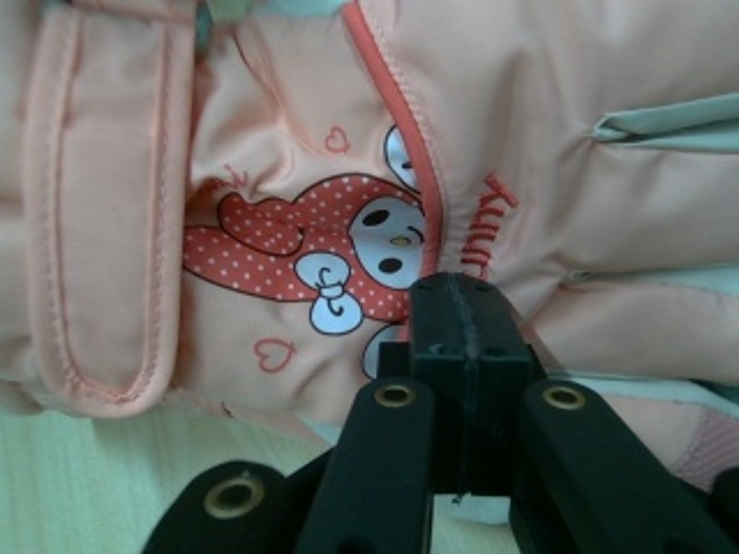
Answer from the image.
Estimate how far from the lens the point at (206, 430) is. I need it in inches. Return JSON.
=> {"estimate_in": 5.9}
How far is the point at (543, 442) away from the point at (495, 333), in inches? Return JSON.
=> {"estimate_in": 0.9}
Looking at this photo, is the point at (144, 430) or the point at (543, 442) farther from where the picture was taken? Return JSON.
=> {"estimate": "point at (144, 430)"}
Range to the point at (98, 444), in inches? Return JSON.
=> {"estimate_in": 6.1}
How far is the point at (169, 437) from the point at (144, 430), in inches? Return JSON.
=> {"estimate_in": 0.4}
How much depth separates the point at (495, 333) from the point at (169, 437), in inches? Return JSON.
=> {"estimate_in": 2.8}
